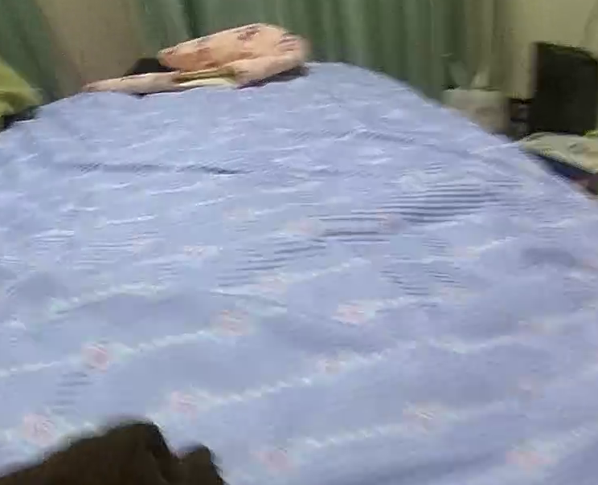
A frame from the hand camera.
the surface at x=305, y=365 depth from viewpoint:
29.3 cm
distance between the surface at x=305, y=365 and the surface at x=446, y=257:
18.1 cm
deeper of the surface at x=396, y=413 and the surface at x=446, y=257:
the surface at x=446, y=257
